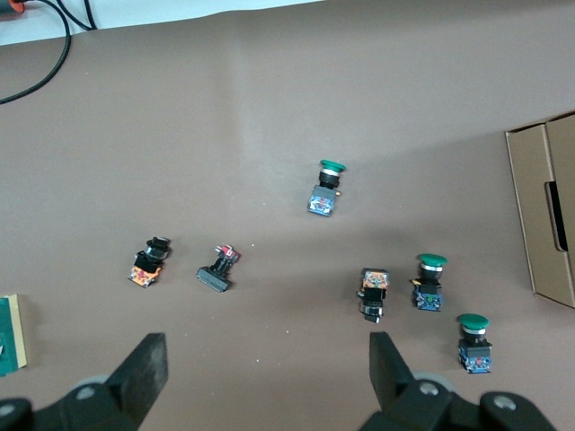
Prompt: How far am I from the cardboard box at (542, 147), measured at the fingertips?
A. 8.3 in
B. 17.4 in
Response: B

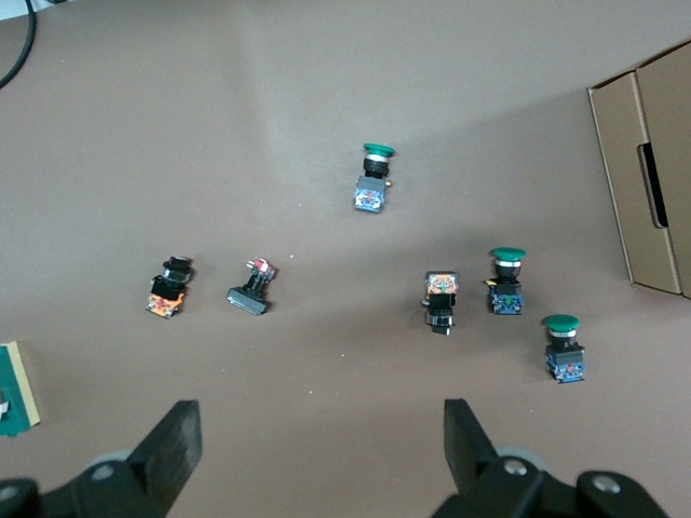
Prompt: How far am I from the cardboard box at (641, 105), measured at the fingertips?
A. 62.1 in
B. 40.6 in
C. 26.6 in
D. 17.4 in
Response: D

